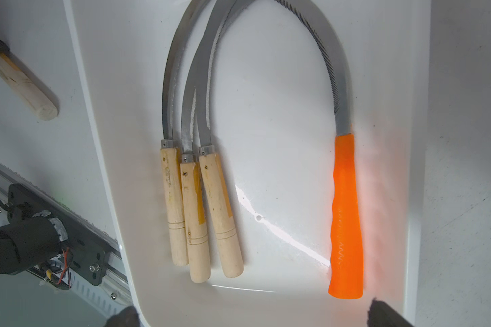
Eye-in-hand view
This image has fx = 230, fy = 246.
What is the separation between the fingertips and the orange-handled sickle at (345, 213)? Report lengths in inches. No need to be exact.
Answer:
6
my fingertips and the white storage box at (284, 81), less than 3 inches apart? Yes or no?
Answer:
No.
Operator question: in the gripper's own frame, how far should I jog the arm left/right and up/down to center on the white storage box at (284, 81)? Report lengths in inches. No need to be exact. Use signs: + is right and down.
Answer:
2, -3
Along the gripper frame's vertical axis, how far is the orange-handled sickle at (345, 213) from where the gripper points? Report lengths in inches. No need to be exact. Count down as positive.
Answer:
1
